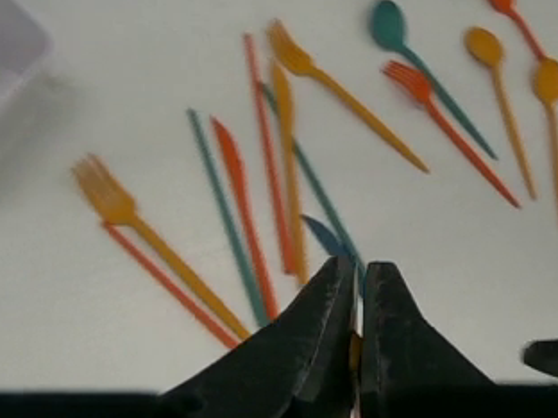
Estimate the real-world distance between point [143, 124] and point [226, 386].
A) 43 centimeters
B) 67 centimeters
Answer:
A) 43 centimeters
Find the distance between point [424, 258] and the camera.
A) 56 centimeters
B) 96 centimeters
Answer:
A) 56 centimeters
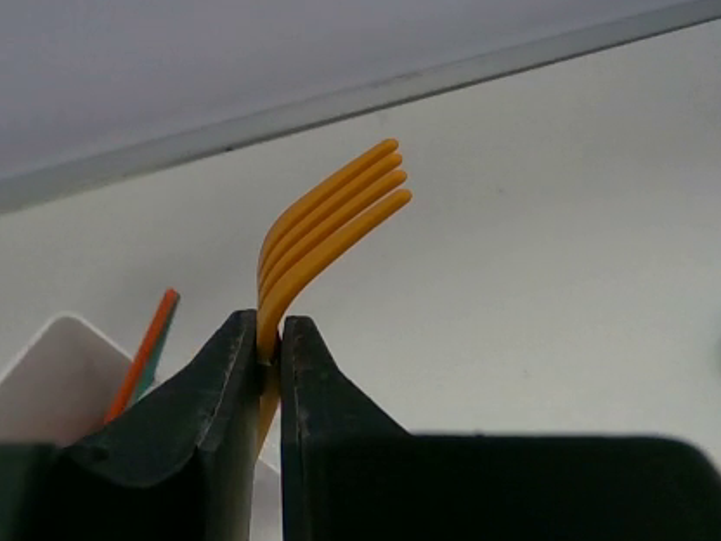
Estimate the real-world distance between point [617, 151] and point [219, 214].
A) 8 centimeters
B) 15 centimeters
C) 4 centimeters
D) 29 centimeters
Answer:
D) 29 centimeters
Find the distance between point [617, 151] and the camera.
A) 28 centimeters
B) 50 centimeters
Answer:
B) 50 centimeters
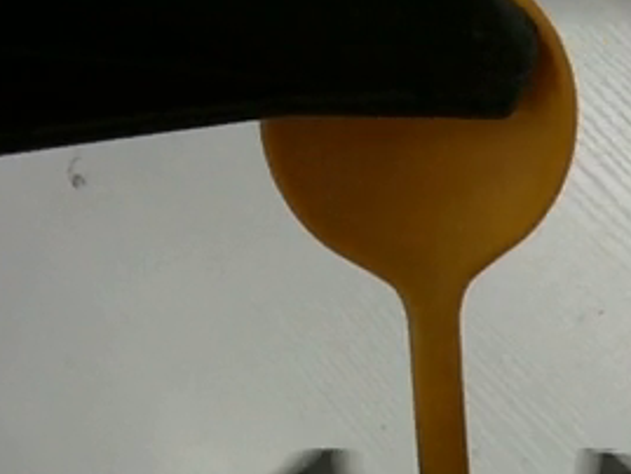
Estimate the real-world distance between point [503, 8] and point [604, 22].
A) 18 centimeters
B) 31 centimeters
C) 11 centimeters
Answer:
B) 31 centimeters
Find the distance between point [467, 172] and the camera.
A) 12 centimeters
B) 6 centimeters
Answer:
A) 12 centimeters
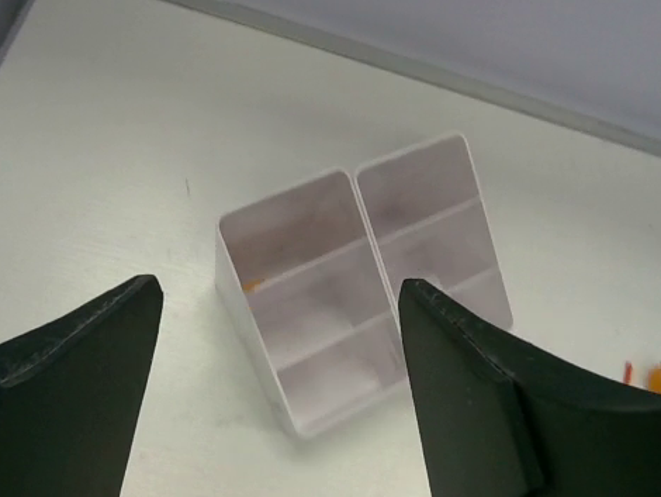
Estimate the real-world distance between point [128, 276] and point [82, 164].
A) 21 centimeters
B) 3 centimeters
C) 6 centimeters
D) 11 centimeters
Answer:
D) 11 centimeters
Find the distance between point [521, 117] and the camera.
A) 30 centimeters
B) 42 centimeters
C) 83 centimeters
D) 59 centimeters
Answer:
D) 59 centimeters
